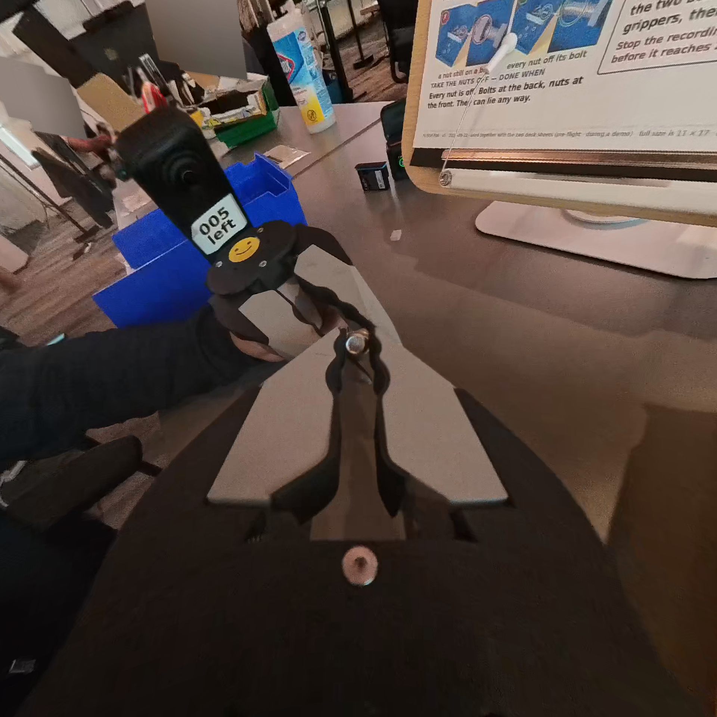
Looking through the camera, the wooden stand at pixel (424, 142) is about 28.8 cm away.
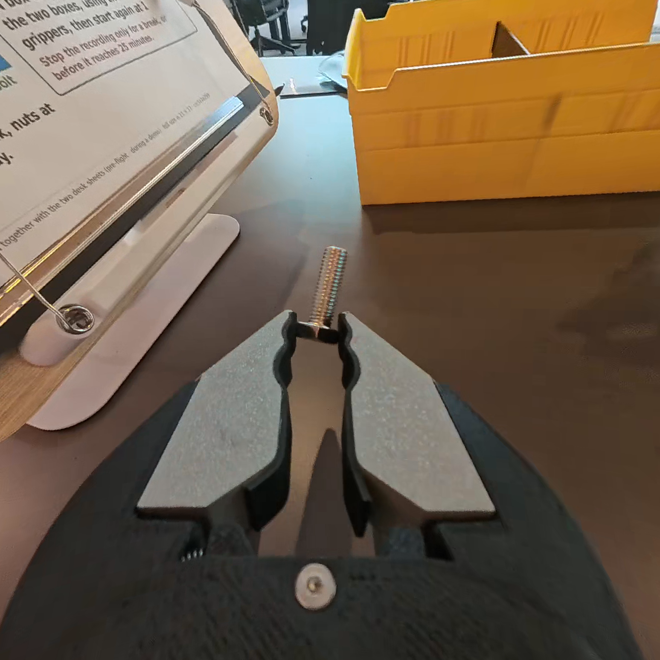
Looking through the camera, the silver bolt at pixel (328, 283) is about 13.3 cm away.
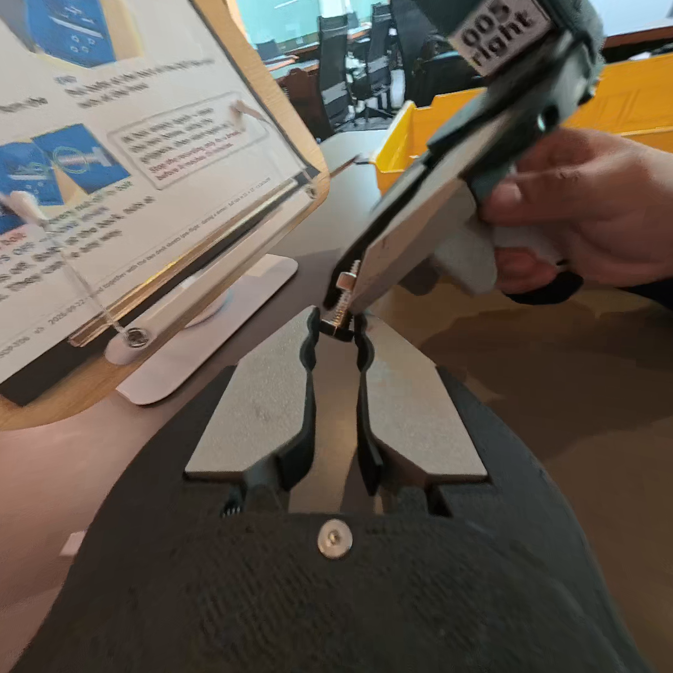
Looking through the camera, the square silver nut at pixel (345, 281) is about 13.4 cm away.
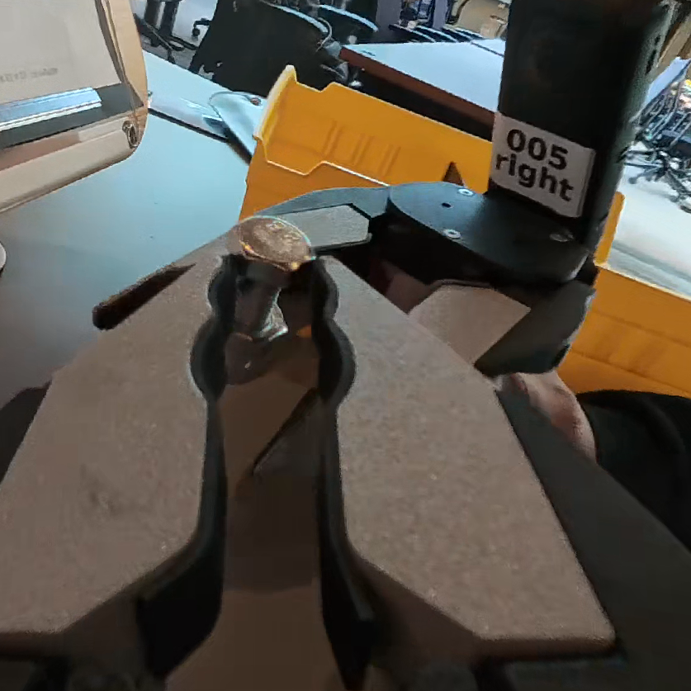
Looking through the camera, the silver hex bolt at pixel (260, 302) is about 14.3 cm away.
